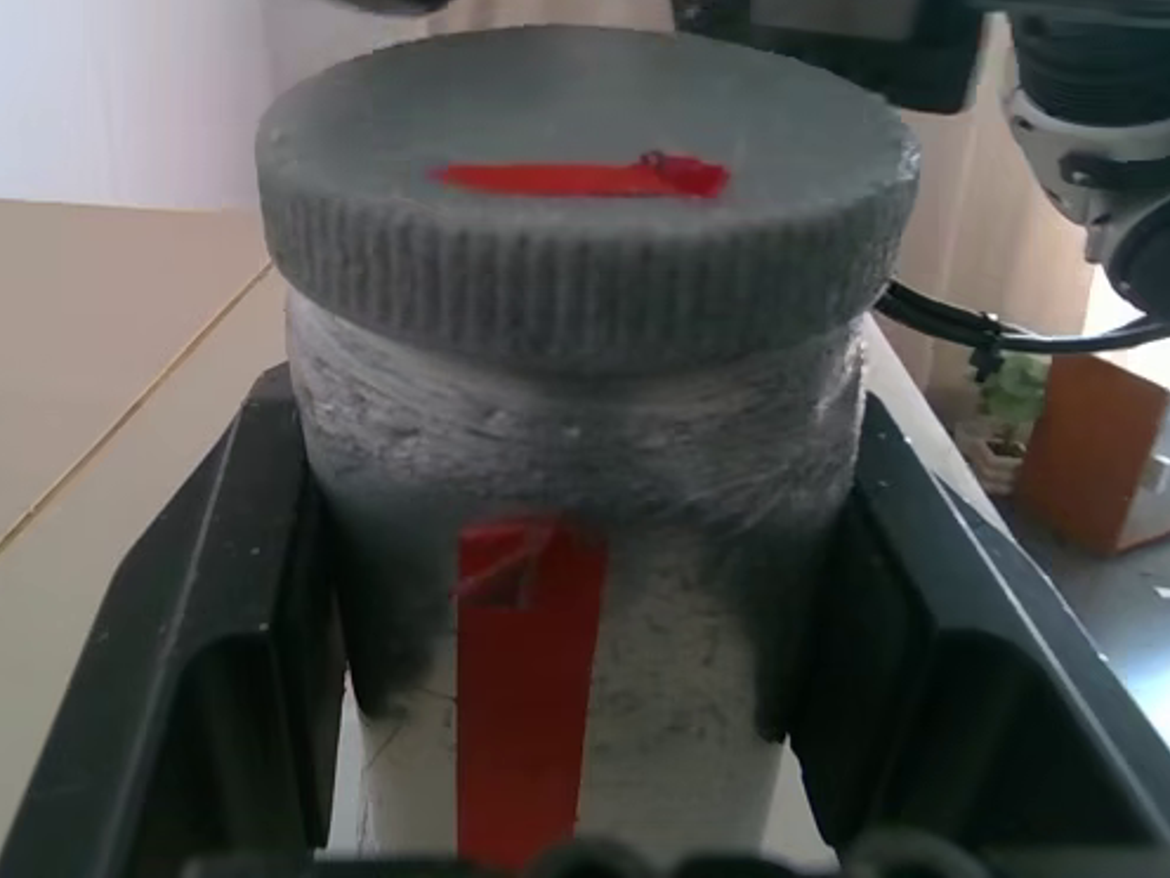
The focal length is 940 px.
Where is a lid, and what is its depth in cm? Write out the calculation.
Pixel: (588, 197)
Edge pixels: (261, 178), (903, 220)
Size in the image = sqrt((903 - 261)^2 + (220 - 178)^2) = 643 px
Real size ≈ 4.1 cm
Depth = focal length * real size / size in the image = 940 * 4.1 / 643 = 6.0 cm
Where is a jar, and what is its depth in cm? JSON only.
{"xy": [579, 551], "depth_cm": 6.0}
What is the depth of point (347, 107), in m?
0.068
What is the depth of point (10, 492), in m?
0.404
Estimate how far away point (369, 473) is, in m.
0.064
